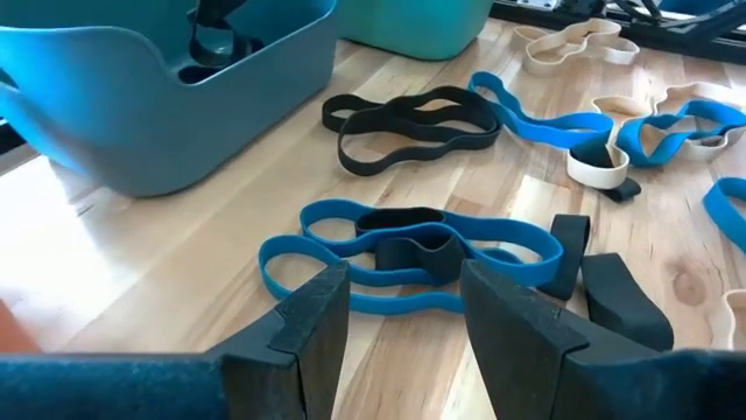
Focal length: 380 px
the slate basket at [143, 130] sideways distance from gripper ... left 0.141 m
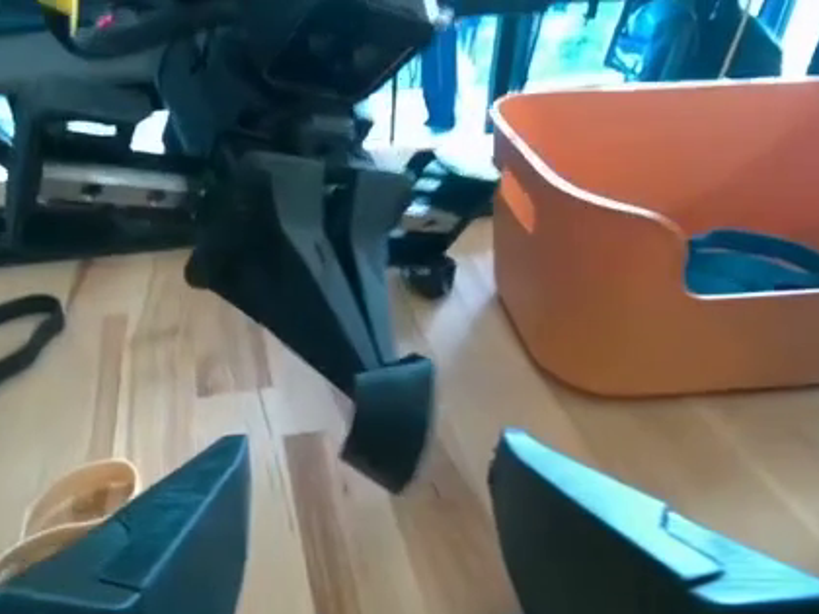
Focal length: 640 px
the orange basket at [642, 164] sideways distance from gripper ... right 0.213 m
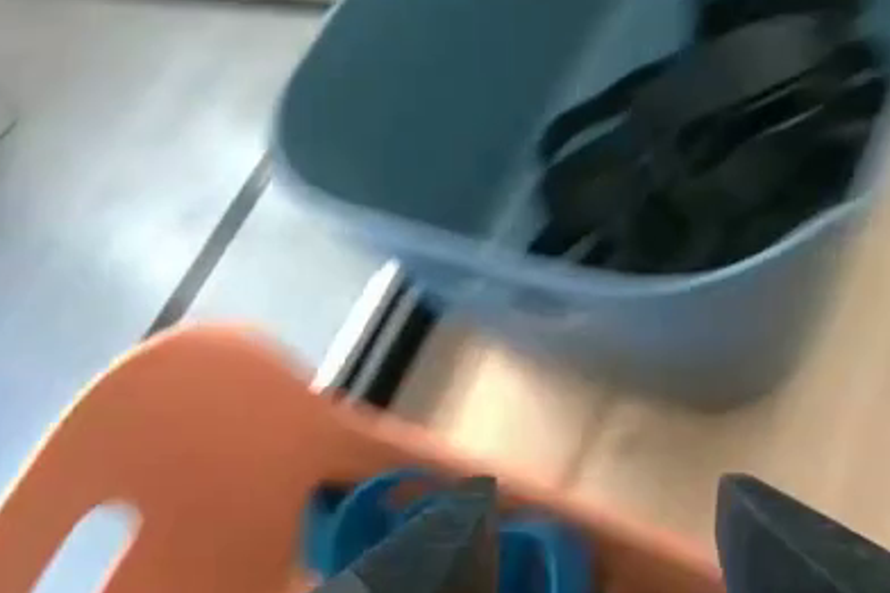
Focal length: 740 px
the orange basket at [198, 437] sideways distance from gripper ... left 0.121 m
